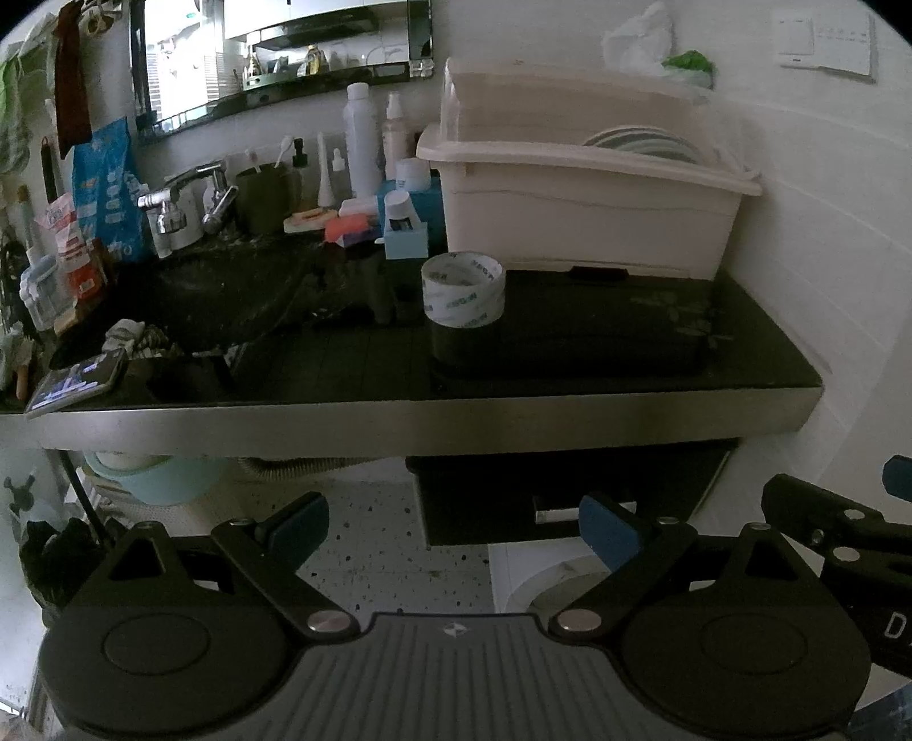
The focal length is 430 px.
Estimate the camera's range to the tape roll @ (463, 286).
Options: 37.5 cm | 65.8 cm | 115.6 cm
37.5 cm
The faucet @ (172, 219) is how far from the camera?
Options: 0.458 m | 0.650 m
0.458 m
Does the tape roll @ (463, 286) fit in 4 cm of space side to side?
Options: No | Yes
No
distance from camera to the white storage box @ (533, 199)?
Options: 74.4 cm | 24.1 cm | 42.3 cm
42.3 cm
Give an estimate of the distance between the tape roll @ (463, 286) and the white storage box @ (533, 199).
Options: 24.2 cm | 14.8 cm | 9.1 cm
14.8 cm
